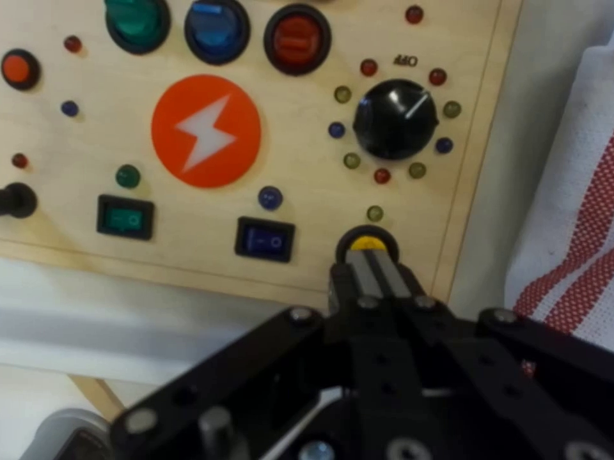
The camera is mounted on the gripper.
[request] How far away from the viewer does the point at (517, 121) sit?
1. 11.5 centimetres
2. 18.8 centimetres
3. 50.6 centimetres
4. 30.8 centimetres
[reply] 2. 18.8 centimetres
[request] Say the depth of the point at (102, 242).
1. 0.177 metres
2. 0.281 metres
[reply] 1. 0.177 metres
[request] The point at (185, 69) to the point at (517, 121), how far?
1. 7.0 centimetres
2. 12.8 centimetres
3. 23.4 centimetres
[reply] 2. 12.8 centimetres
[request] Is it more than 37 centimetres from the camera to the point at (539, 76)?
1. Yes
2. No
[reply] 2. No
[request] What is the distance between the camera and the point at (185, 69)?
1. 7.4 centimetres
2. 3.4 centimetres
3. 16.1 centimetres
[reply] 3. 16.1 centimetres
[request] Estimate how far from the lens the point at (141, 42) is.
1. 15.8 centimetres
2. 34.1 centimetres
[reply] 1. 15.8 centimetres
